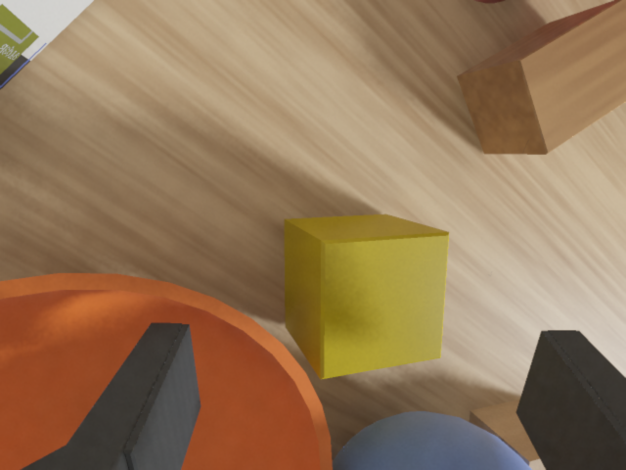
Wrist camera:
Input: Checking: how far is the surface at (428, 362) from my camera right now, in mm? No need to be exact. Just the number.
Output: 142
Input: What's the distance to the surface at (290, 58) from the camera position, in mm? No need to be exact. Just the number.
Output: 109
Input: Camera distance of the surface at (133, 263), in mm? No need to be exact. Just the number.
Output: 106
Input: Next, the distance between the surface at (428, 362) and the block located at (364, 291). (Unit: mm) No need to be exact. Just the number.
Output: 65
